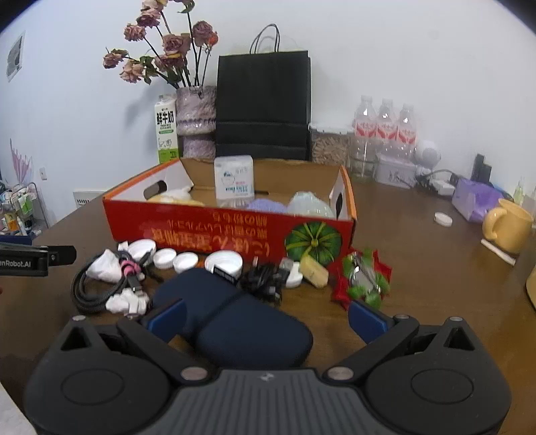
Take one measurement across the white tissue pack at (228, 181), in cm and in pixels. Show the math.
Physical size ~ 6.5 cm
Edge pixels: (214, 182), (253, 181)
Apparent size = sqrt((253 - 214)**2 + (182 - 181)**2) = 39 px
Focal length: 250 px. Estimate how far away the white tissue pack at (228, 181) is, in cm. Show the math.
Depth = focal length * physical size / apparent size = 250 * 6.5 / 39 = 41.7 cm
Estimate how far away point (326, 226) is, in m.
0.24
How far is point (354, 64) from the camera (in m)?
0.55
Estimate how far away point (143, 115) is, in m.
0.79
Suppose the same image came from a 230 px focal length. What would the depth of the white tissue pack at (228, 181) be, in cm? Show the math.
Depth = focal length * physical size / apparent size = 230 * 6.5 / 39 = 38.3 cm
